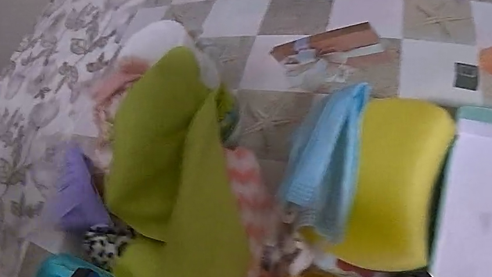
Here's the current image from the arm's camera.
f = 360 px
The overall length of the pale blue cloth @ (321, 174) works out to 8cm.
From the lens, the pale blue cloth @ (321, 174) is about 18cm away.
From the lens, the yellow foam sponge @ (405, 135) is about 18cm away.
